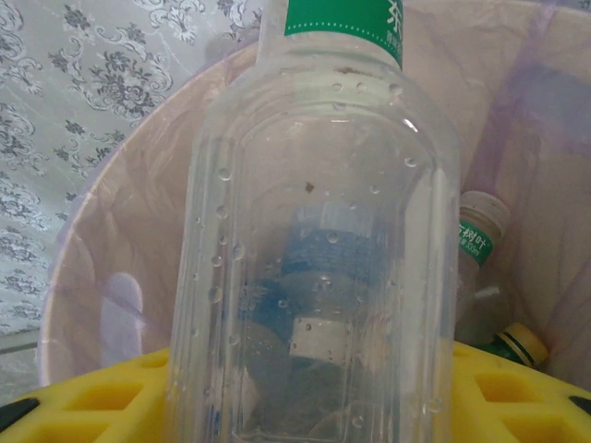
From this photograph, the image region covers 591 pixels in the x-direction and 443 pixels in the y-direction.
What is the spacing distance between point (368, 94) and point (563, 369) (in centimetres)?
25.0

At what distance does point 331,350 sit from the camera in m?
0.072

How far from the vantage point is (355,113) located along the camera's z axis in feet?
0.248

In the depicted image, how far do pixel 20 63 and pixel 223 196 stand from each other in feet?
0.810

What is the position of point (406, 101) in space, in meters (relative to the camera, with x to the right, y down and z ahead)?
(0.023, -0.026, 0.076)

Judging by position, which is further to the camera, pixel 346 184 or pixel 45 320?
pixel 45 320

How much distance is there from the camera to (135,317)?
185mm

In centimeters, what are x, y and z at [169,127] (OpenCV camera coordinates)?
(-7.4, -5.5, 21.0)

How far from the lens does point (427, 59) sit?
8.48 inches

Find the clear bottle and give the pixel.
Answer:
(314, 231)

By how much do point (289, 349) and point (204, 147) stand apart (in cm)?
4.5

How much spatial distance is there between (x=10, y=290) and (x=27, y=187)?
0.218m

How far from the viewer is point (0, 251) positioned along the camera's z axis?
15.24 inches

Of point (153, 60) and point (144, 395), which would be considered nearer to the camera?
point (144, 395)

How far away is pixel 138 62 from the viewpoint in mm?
237

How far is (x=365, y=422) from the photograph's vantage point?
0.226 feet

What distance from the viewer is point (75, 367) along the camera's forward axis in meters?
0.135

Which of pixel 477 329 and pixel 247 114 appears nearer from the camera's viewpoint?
pixel 247 114
